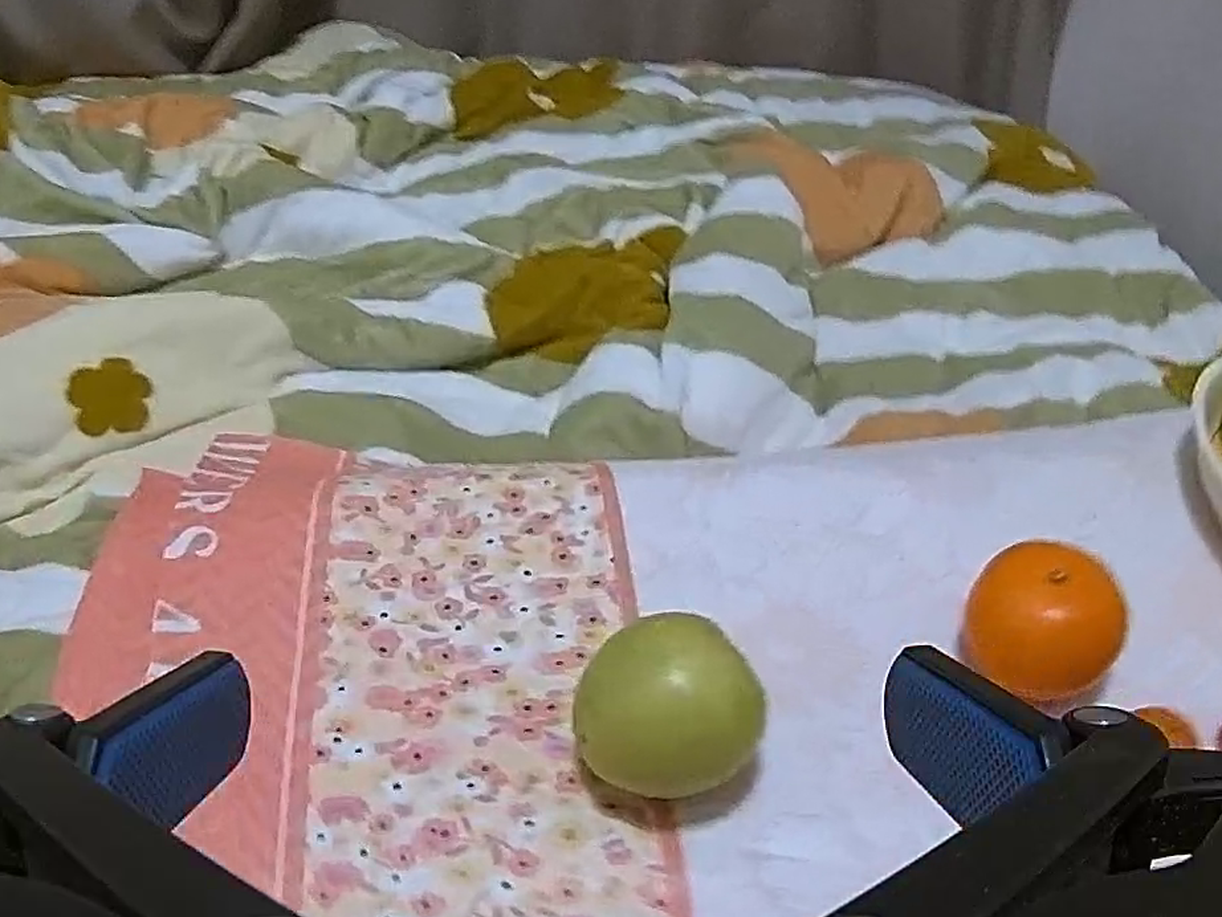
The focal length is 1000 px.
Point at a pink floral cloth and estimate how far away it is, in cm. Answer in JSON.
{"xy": [434, 649], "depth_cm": 32.3}
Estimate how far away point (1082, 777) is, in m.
0.083
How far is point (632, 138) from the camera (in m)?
1.075
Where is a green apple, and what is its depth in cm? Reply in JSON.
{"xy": [671, 704], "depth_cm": 26.1}
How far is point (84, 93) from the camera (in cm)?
108.0
